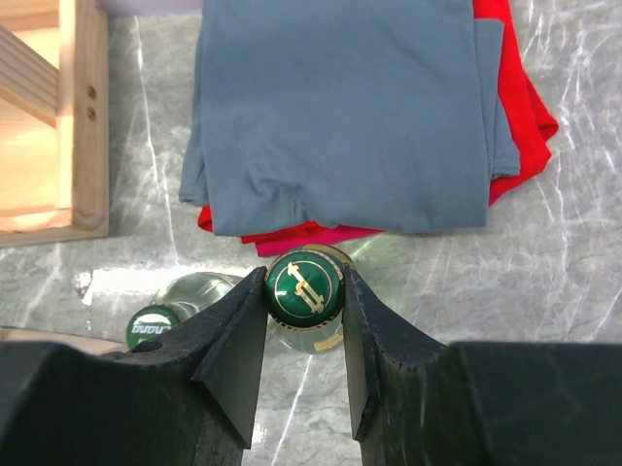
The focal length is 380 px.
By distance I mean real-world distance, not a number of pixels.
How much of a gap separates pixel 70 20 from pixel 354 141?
27.4 centimetres

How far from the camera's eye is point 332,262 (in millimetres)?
137

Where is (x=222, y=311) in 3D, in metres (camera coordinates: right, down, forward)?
(-0.025, 0.021, 0.099)

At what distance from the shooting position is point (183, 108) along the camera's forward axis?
0.38 metres

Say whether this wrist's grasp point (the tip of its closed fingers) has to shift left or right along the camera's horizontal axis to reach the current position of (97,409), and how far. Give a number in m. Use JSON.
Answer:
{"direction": "left", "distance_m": 0.021}

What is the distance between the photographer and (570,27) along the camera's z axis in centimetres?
37.5

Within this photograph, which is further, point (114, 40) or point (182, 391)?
point (114, 40)

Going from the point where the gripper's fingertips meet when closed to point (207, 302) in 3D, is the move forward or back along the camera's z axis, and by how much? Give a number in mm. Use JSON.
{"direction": "forward", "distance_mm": 64}

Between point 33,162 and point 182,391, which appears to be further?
point 33,162

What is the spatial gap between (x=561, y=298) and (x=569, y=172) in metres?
0.12

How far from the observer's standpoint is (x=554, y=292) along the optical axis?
0.34m

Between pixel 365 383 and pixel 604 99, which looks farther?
pixel 604 99

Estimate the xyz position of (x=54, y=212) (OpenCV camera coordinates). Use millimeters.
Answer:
(-214, -15, 307)

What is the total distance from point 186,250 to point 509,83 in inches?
12.68

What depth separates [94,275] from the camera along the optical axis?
0.35m

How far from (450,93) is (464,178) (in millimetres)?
75

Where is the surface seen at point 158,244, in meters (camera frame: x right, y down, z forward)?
(-0.149, 0.013, 0.355)

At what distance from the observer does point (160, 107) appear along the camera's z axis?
375 mm

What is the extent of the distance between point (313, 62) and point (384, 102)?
0.07m

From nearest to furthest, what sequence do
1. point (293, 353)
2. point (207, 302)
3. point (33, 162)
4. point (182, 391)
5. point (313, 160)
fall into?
point (182, 391) → point (207, 302) → point (313, 160) → point (293, 353) → point (33, 162)

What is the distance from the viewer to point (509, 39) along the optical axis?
330 mm

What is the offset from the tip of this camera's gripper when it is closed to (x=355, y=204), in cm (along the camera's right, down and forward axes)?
(3.4, -3.9, 15.2)

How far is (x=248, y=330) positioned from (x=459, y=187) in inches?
9.38

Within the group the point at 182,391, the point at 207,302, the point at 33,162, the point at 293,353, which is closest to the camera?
the point at 182,391

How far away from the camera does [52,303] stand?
1.148 ft

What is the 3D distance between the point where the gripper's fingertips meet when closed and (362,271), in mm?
202

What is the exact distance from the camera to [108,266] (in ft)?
1.16
